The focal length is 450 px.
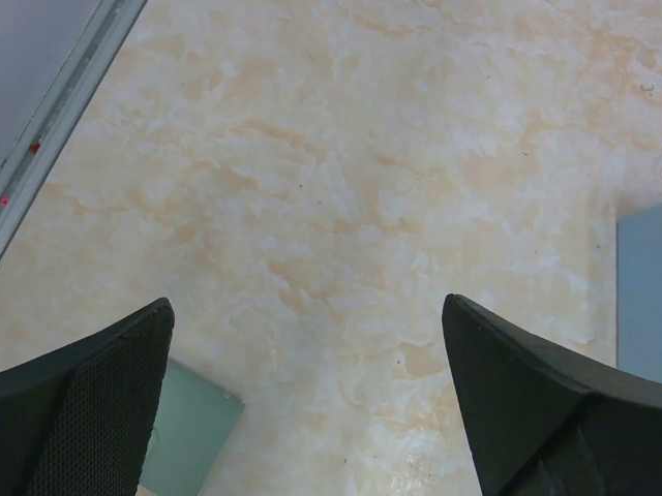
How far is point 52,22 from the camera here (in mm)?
332

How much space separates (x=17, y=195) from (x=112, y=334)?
0.960 feet

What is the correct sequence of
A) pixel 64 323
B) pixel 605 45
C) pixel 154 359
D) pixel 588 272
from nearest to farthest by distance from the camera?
pixel 154 359
pixel 64 323
pixel 588 272
pixel 605 45

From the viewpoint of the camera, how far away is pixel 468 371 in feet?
0.417

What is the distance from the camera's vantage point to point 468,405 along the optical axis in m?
0.128

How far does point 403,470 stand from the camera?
1.116 ft

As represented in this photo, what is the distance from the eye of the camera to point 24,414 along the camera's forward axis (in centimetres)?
6.8

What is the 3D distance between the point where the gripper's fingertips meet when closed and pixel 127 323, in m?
0.058

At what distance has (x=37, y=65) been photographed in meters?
0.333

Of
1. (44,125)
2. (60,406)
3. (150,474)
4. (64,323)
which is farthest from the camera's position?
(44,125)

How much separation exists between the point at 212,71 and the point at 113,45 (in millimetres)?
84

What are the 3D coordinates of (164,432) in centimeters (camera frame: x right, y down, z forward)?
(-11.3, 12.6, 29.7)

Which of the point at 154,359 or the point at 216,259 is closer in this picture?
the point at 154,359

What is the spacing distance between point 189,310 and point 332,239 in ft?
0.411

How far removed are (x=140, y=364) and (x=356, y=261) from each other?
0.859ft

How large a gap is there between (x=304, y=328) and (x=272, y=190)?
114 mm

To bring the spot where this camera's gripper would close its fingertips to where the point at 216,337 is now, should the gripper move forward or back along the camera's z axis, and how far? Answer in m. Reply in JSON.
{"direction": "forward", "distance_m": 0.184}

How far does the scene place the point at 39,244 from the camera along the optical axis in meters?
0.321

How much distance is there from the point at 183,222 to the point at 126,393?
0.253 m

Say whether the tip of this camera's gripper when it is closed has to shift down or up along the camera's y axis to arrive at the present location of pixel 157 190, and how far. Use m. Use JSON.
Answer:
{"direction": "up", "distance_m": 0.065}

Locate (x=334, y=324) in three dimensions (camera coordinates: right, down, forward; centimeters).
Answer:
(0.2, 6.1, 35.2)

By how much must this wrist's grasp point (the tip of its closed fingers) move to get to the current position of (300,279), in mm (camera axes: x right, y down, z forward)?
(-18, 6, 205)

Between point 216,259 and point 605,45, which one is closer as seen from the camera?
point 216,259

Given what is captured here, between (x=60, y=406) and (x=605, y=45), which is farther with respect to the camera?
(x=605, y=45)

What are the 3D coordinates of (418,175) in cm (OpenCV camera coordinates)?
(7.5, -6.4, 39.4)

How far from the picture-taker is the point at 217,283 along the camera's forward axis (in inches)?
13.41

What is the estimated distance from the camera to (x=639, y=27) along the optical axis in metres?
0.481
